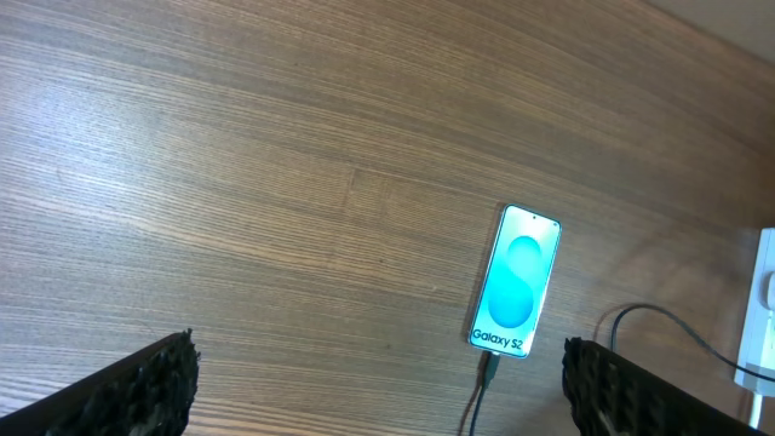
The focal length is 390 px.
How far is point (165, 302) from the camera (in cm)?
31.7
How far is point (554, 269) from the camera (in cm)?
41.6
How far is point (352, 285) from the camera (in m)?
0.36
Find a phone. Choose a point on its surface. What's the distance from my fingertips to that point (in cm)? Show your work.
Where the fingertips would meet: at (384, 358), depth ~ 9.5 cm
Phone: at (512, 294), depth ~ 39.5 cm
Ahead = object depth - fingertip depth = 39.5 - 9.5 = 30.0 cm
Right of the fingertips ~ 12.6 cm
Down from the fingertips ~ 4.2 cm
Straight-line distance = sqrt(ahead**2 + right**2 + down**2) = sqrt(30.0**2 + 12.6**2 + 4.2**2) = 32.8 cm
